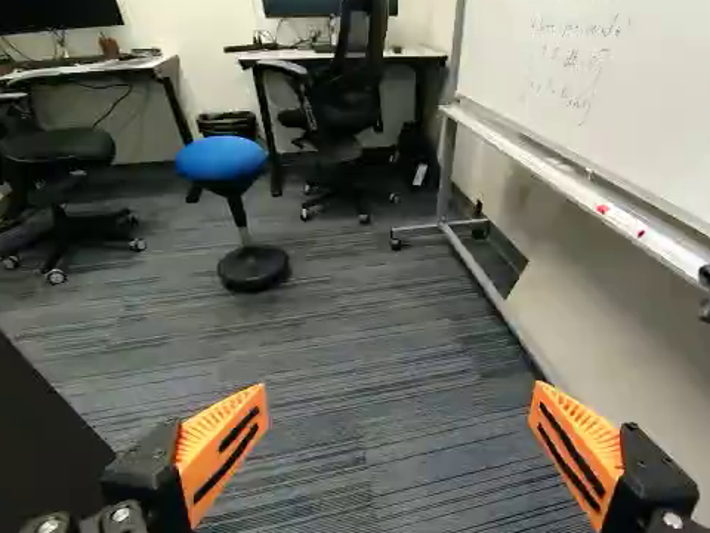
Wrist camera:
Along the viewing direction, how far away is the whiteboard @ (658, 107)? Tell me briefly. Roughly 0.6 m from the viewpoint.
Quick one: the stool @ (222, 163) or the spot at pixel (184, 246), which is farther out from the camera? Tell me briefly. The spot at pixel (184, 246) is further.
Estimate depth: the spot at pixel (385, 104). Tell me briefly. I'd estimate 2.9 m.
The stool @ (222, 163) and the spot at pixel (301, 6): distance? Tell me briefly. approx 1.5 m
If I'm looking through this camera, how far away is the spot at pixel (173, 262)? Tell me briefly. The spot at pixel (173, 262) sits about 1.9 m away.
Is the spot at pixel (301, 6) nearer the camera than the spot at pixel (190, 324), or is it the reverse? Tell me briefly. The spot at pixel (190, 324).
